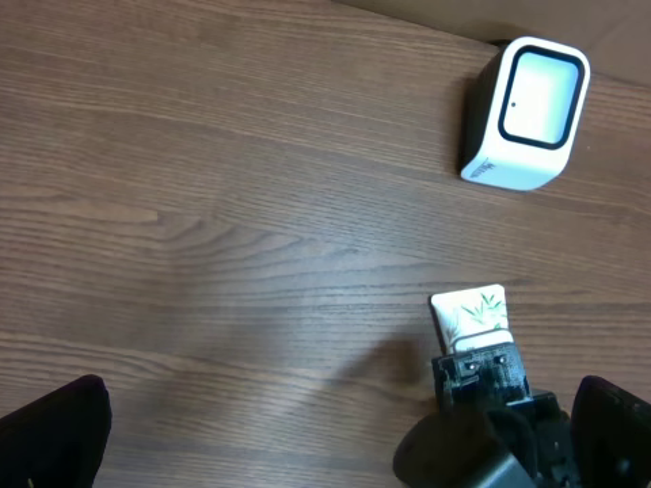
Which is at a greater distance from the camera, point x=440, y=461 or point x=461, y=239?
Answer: Point x=461, y=239
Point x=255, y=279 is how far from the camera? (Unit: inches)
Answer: 16.0 in
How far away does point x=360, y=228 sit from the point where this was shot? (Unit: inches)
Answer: 16.9 in
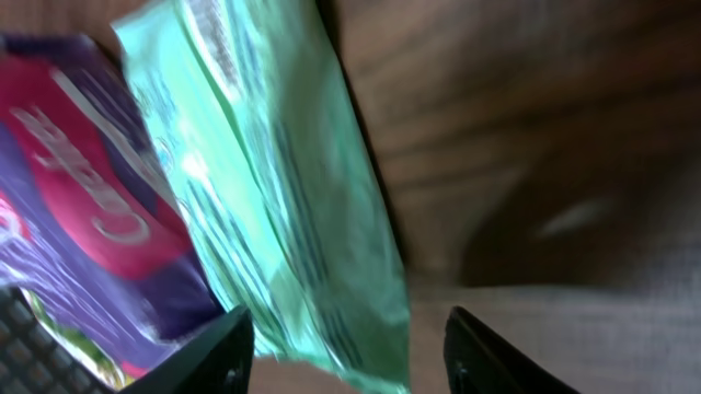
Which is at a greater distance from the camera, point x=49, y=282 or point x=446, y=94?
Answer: Point x=49, y=282
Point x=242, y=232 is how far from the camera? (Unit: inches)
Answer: 3.8 in
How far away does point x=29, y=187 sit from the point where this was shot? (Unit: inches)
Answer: 4.2 in
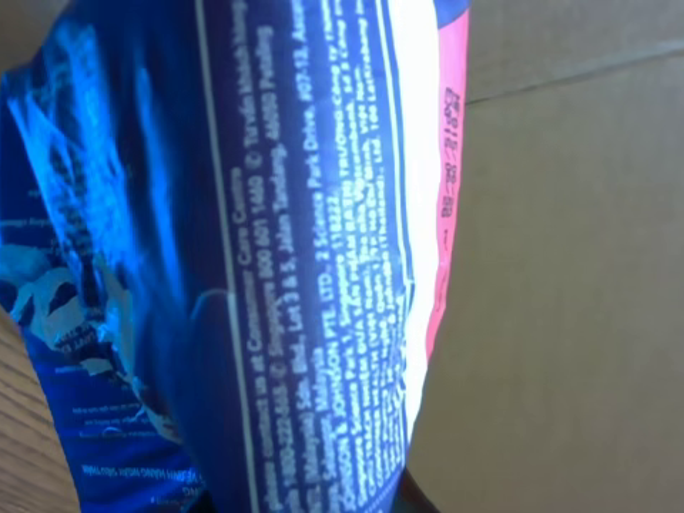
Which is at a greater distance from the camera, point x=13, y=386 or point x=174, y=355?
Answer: Point x=13, y=386
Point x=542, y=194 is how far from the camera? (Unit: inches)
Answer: 9.9 in
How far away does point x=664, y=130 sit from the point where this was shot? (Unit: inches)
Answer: 9.1 in
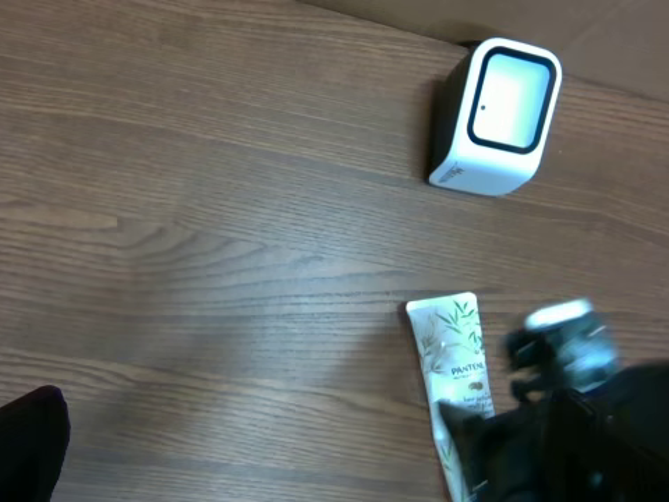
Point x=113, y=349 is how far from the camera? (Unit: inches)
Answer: 14.4 in
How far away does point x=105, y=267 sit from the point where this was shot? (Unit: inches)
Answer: 14.7 in
